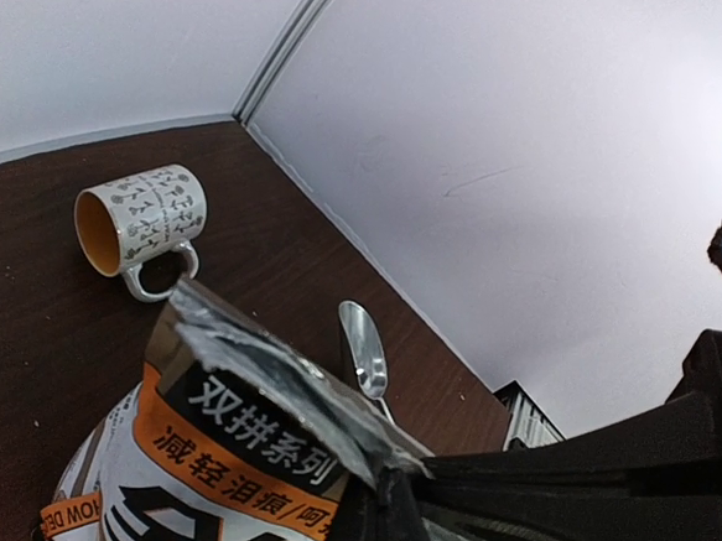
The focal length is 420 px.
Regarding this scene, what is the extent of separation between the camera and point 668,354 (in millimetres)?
551

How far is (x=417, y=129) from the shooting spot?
24.40 inches

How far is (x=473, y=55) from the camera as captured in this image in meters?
0.54

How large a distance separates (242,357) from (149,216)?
0.32 metres

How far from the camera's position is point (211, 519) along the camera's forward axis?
0.356ft

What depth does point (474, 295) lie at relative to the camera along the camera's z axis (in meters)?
0.67

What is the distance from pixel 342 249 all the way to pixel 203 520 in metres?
0.55

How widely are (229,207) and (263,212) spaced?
0.05 metres

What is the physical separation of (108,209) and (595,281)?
2.103ft

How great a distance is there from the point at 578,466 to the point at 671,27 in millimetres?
621

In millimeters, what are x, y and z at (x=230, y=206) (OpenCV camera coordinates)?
(-179, -88, 550)

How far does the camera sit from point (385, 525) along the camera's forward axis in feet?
0.23

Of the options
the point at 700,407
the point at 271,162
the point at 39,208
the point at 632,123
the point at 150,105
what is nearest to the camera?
the point at 700,407

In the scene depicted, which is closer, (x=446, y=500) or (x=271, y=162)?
(x=446, y=500)

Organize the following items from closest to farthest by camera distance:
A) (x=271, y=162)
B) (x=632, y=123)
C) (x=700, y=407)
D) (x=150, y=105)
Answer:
(x=700, y=407) < (x=632, y=123) < (x=150, y=105) < (x=271, y=162)

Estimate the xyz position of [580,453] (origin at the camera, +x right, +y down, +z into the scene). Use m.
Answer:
(0.050, 0.042, 0.080)

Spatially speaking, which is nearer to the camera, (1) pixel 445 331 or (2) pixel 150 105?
(2) pixel 150 105

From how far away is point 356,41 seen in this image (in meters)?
0.61

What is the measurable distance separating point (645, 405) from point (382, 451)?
73.5cm

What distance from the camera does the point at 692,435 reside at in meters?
0.07

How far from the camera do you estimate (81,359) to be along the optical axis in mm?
305

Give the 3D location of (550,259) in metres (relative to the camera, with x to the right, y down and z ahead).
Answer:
(0.292, -0.017, 0.598)

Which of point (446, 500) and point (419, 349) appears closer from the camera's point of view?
point (446, 500)
